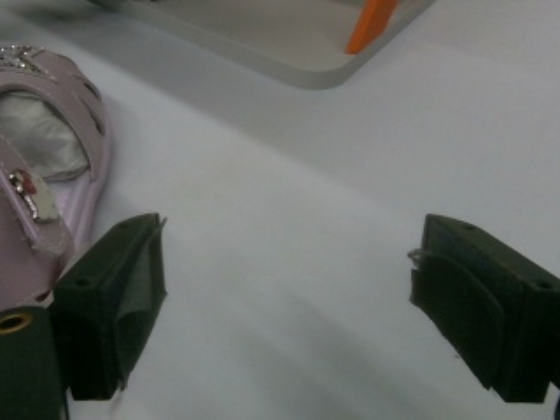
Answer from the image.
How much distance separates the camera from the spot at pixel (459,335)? 85 millimetres or so.
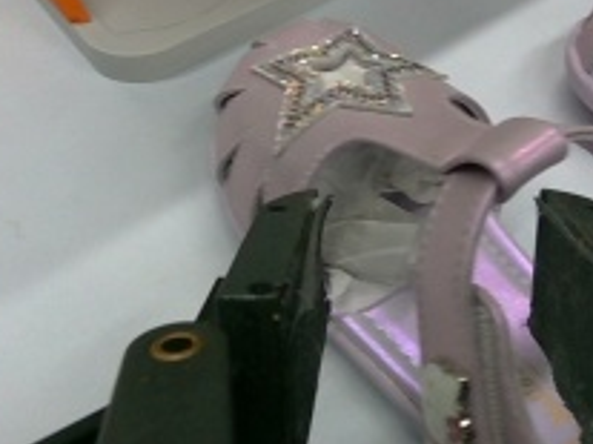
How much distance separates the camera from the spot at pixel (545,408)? 144 millimetres or so.
